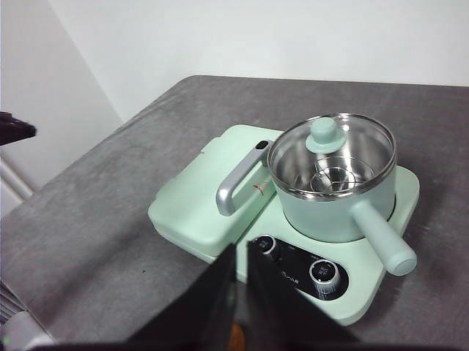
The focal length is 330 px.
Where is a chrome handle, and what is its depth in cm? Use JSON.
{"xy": [223, 199], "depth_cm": 45.7}
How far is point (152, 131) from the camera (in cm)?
91.5
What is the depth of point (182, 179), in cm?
56.3
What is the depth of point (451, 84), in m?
0.679
